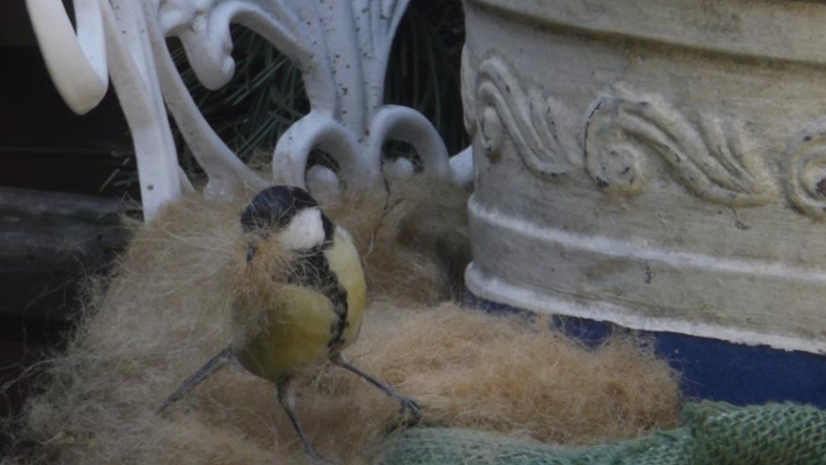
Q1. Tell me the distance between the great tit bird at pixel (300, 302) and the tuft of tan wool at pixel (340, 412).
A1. 2.5 inches

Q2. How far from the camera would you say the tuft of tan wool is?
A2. 28.6 inches

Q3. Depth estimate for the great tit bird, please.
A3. 26.5 inches

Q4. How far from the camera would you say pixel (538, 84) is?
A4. 29.7 inches

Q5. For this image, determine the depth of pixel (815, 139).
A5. 27.5 inches

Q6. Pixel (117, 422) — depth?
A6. 28.9 inches

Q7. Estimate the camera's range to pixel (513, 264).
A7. 31.1 inches

